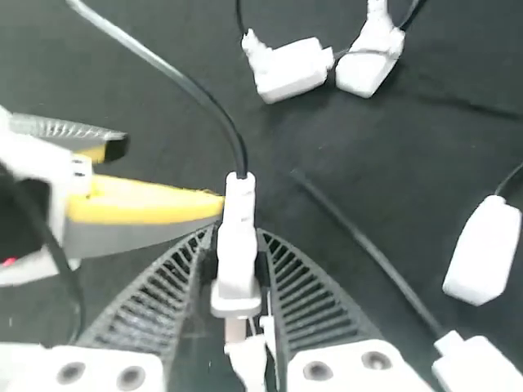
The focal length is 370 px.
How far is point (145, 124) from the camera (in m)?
0.312
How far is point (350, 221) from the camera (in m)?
0.234
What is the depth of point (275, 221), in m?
0.247
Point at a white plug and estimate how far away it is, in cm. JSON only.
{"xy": [288, 71], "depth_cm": 26.6}
